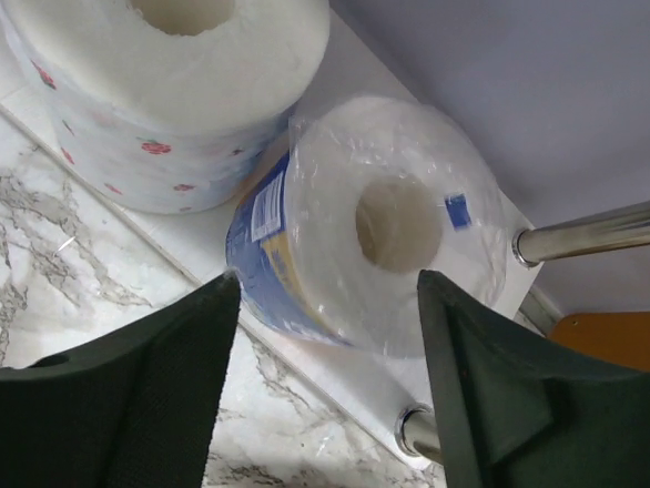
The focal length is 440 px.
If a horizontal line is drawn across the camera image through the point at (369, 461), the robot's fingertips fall above it.
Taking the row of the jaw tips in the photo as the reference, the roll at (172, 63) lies above it.
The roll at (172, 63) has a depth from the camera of 0.135 meters.
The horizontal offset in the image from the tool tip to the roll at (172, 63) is 0.048 meters to the left.
